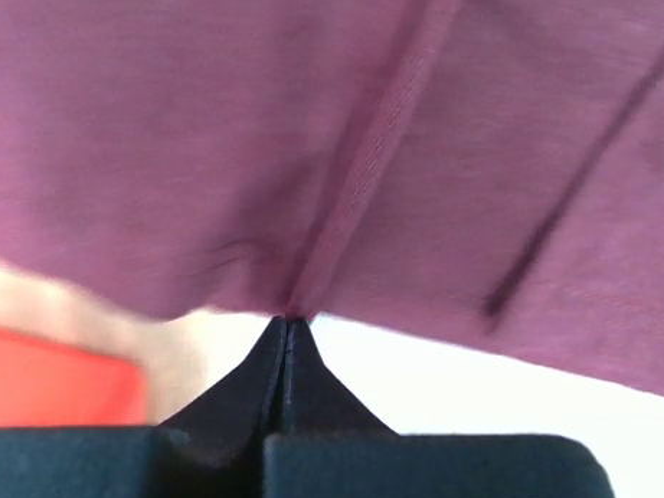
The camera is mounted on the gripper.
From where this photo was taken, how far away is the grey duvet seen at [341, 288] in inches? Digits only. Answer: Not in the image.
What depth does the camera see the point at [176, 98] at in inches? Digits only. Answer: 5.3
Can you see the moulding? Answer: No.
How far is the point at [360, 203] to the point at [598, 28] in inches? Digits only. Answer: 2.6
